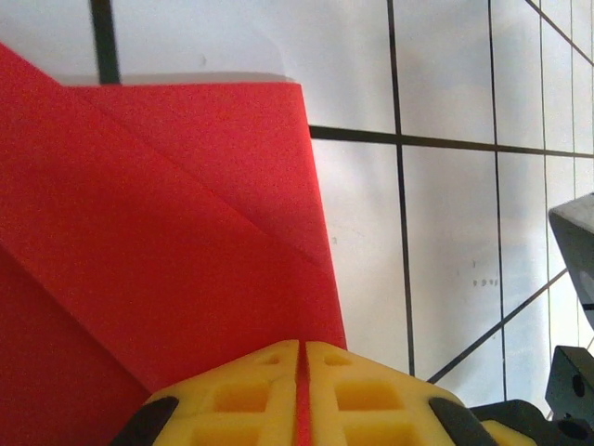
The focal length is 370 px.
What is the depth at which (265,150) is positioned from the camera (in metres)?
0.09

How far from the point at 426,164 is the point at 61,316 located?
0.444ft

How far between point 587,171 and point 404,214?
0.36 m

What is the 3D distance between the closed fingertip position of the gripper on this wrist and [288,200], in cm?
4.1

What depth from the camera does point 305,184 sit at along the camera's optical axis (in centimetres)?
10.1

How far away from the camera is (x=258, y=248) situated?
0.289 feet

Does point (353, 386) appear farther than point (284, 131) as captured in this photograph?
No

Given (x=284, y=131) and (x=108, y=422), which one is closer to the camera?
(x=108, y=422)

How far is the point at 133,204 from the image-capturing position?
6.9cm

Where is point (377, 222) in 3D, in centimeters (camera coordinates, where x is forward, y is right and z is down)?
(12.8, 2.8, -0.1)

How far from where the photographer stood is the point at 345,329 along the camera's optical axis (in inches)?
4.57

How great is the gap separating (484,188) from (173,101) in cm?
17.1

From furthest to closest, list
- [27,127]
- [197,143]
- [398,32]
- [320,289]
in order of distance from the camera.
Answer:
[398,32] → [320,289] → [197,143] → [27,127]

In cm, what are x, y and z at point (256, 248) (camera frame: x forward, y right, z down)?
(8.8, -0.9, 0.6)

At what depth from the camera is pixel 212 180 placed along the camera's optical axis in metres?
0.08

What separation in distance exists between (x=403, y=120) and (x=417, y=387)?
0.10 m

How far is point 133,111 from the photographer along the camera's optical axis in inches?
2.80

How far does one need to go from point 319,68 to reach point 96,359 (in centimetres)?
9.3

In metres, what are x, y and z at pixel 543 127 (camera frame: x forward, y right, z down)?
(0.268, 0.183, -0.072)

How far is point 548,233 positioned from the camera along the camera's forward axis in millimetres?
278

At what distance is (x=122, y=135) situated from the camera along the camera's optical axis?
68 mm

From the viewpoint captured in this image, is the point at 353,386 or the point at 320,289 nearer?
the point at 353,386

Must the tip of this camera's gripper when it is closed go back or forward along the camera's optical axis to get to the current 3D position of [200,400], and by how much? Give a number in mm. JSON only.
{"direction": "back", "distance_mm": 30}

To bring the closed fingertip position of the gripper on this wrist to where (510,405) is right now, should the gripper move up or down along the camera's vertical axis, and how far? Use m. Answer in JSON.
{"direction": "down", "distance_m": 0.020}

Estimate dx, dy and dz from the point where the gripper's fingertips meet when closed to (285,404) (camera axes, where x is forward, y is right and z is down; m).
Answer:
(-0.031, -0.003, -0.003)

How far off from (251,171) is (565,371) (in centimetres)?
12.2

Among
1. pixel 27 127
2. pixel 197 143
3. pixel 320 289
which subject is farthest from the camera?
pixel 320 289
